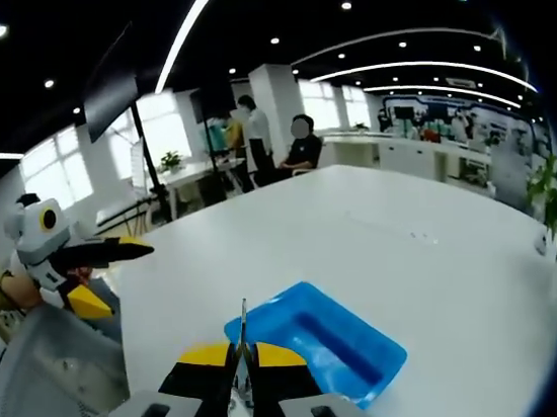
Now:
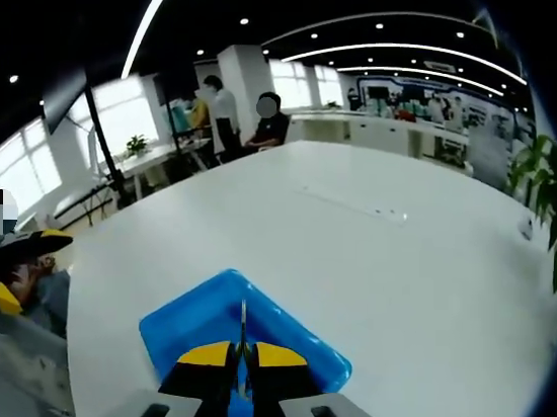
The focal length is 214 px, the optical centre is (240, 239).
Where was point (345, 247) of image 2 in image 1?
[386, 267]
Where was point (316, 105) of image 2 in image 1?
[344, 127]
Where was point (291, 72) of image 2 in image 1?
[319, 92]
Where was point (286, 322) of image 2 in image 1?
[351, 325]
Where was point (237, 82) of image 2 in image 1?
[268, 102]
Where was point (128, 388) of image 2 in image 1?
hidden
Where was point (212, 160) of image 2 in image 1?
[245, 179]
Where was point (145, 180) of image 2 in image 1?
[178, 196]
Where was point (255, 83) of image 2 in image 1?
[286, 103]
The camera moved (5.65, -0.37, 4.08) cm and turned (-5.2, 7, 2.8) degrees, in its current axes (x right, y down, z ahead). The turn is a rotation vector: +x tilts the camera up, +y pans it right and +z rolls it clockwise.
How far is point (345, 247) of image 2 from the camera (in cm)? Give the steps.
Match in image 1: (386, 267)
Lens distortion: too large to triangulate
Depth by eye: about 30.2 cm
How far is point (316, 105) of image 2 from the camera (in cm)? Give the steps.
Match in image 1: (344, 127)
Lens distortion: too large to triangulate
Depth by eye: about 497.6 cm
